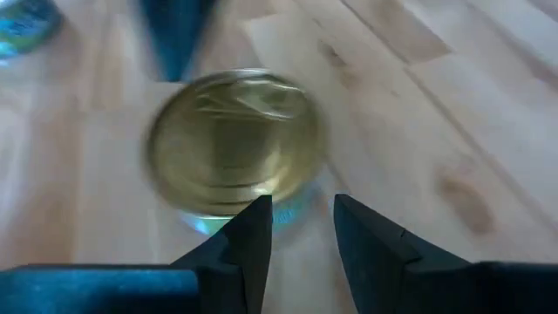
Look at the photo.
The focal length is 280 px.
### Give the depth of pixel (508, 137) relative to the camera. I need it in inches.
Along the camera's viewing axis, pixel (508, 137) is 6.3 inches out.

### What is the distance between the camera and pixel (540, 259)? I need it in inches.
Pixel (540, 259) sits 4.9 inches from the camera.

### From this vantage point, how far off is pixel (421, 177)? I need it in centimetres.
From the lens, pixel (421, 177) is about 15.1 centimetres away.

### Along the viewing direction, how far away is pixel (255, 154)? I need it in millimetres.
From the viewpoint of this photo, pixel (255, 154) is 164 millimetres away.

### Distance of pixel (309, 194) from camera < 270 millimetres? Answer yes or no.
Yes.

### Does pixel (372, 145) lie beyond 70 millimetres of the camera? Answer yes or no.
Yes.

